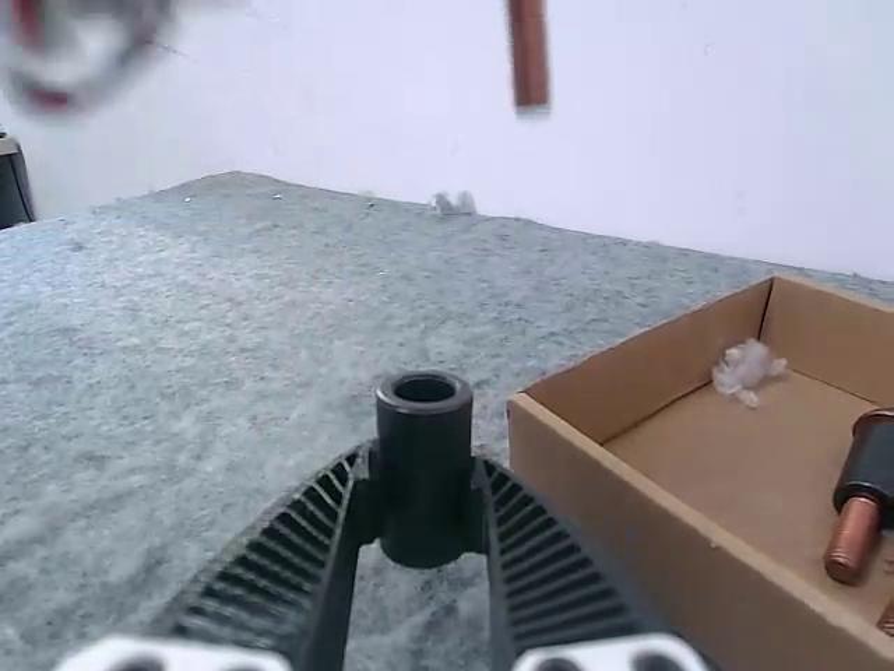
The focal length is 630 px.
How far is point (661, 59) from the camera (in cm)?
40.4
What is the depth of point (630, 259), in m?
0.424
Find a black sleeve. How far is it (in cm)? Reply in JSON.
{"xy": [423, 420], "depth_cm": 10.7}
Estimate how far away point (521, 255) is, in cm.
43.7
